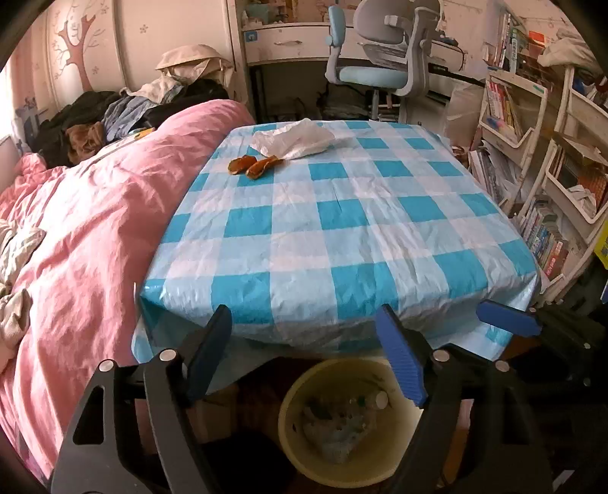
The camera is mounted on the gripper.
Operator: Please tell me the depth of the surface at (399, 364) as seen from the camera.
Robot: 8.2 centimetres.
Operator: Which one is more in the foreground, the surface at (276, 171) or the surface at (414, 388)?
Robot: The surface at (414, 388).
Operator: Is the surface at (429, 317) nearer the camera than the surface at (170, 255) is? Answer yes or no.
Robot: Yes.
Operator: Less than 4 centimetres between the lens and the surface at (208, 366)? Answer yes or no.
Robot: No.
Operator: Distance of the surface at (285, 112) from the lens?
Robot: 131.6 centimetres.
